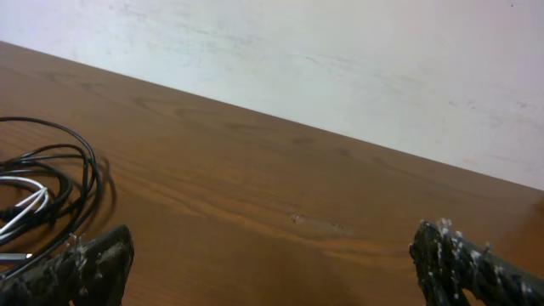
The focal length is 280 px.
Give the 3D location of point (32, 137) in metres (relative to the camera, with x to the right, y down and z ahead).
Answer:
(-0.334, -0.020, 0.385)

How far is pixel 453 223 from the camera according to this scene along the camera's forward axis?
42.7 centimetres

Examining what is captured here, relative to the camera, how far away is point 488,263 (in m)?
0.066

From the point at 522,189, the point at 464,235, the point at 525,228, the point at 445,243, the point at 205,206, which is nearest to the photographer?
the point at 445,243

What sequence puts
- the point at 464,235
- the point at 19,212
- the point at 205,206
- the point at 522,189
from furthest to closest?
the point at 522,189
the point at 464,235
the point at 205,206
the point at 19,212

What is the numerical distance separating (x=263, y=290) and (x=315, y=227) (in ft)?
0.381

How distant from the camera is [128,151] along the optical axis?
40.6cm

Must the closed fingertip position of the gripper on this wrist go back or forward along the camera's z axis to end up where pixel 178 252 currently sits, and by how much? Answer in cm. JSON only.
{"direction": "forward", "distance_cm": 18.8}

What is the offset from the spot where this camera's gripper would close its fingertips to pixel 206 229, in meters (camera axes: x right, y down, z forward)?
(-0.071, 0.053, 0.220)

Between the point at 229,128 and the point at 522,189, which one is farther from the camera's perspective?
the point at 522,189

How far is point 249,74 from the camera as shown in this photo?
59.4cm

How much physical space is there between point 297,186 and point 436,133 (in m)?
0.363

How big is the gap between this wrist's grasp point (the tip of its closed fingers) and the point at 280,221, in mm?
261

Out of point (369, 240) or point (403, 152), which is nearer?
point (369, 240)

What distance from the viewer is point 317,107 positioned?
60.2 centimetres

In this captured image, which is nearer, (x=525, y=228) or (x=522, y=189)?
(x=525, y=228)

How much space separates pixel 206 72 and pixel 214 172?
292 millimetres

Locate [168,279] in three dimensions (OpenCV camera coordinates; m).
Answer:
(-0.094, 0.119, 0.256)

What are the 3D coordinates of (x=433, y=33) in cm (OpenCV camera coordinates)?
(30.0, -21.7, 50.2)

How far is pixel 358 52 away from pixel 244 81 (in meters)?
0.241

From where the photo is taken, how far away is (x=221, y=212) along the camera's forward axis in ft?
1.122

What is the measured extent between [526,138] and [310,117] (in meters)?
0.438

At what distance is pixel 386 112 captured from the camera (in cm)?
58.2

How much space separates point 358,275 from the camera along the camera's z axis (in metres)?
0.304

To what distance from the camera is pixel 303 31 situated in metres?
0.536

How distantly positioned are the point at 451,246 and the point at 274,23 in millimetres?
542

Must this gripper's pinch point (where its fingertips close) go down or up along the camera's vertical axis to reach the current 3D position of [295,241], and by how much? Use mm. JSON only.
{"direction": "down", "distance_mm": 72}
